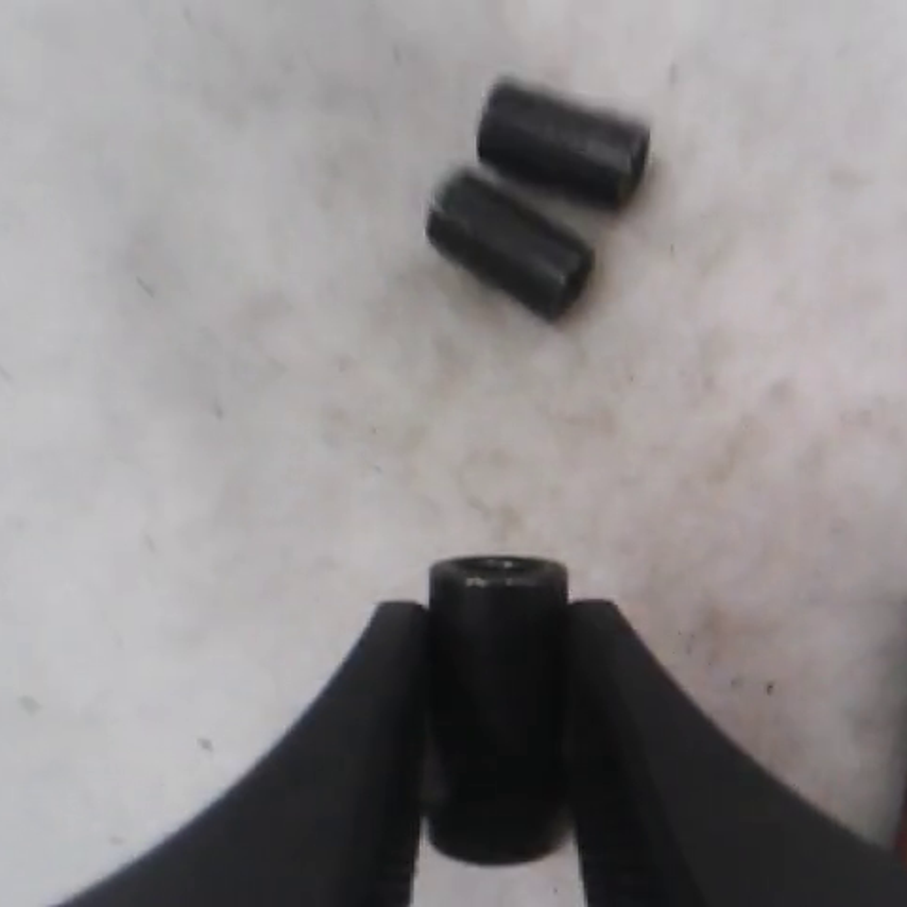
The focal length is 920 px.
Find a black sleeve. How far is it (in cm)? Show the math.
Pixel: (497, 718)
Opposite edges: (496, 556), (496, 864)
Apparent size = 864 - 556 = 308 px
Real size: about 3.5 cm
Depth = focal length * real size / apparent size = 920 * 3.5 / 308 = 10.5 cm
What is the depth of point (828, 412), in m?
0.196
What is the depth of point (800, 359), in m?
0.197
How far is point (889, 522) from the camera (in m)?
0.193
